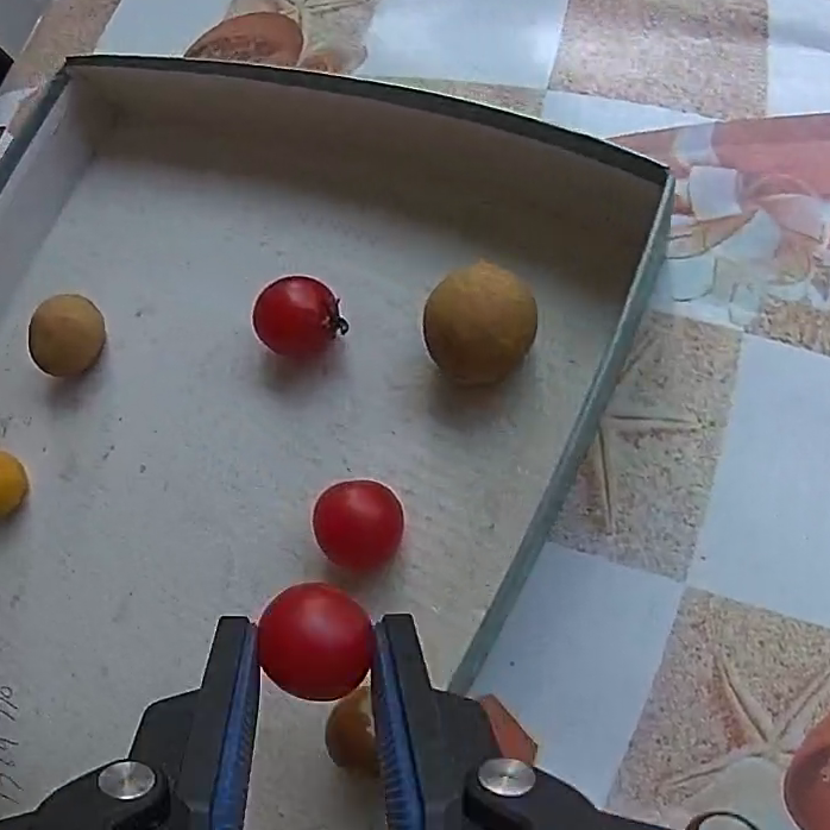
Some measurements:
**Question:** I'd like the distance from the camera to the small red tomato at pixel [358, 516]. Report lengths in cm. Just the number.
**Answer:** 16.3

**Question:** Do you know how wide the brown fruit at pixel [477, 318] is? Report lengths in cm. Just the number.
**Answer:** 2.8

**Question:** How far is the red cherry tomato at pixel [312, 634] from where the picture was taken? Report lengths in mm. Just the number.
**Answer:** 115

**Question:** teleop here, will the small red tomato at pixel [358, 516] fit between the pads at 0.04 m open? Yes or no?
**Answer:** yes

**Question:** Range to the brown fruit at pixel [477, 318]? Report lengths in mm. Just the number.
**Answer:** 157

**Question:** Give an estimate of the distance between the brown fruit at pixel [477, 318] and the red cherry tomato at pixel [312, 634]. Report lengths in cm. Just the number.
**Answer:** 8.1

